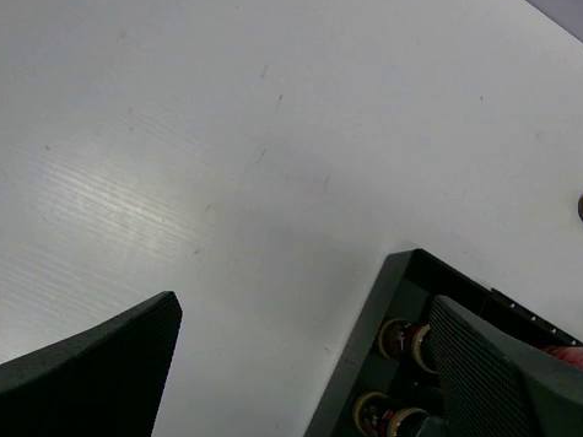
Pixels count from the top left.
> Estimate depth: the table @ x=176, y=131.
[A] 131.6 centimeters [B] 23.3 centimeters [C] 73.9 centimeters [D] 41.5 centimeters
[D] 41.5 centimeters
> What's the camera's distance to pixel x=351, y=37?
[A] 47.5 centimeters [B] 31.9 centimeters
[A] 47.5 centimeters
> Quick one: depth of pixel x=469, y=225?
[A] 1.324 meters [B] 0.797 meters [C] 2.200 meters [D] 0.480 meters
[D] 0.480 meters
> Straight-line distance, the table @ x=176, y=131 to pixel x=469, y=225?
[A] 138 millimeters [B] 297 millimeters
[B] 297 millimeters
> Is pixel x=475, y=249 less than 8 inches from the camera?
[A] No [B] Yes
[A] No
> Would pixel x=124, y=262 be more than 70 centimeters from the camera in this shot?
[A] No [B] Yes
[A] No
